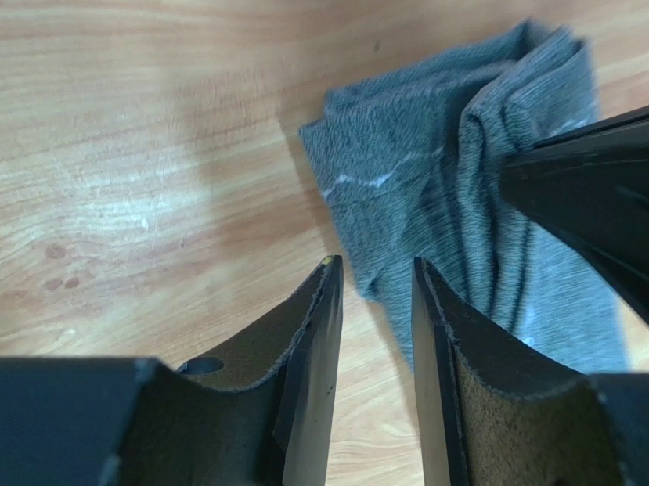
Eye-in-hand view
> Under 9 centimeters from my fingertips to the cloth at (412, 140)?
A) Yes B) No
A)
